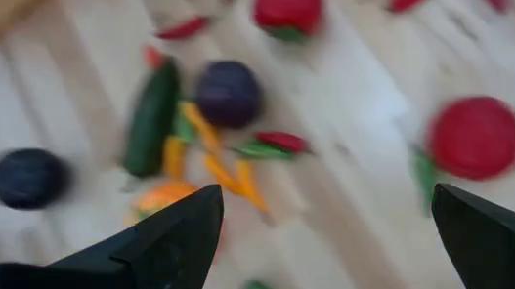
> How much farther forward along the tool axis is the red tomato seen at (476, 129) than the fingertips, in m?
About 0.122 metres.
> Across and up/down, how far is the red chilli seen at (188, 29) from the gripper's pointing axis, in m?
0.131 metres to the left, then 0.053 metres up.
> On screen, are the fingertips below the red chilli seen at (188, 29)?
Yes.
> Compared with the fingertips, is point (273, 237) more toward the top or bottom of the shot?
Bottom.
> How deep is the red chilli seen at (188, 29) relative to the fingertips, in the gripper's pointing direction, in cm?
26.9 centimetres.
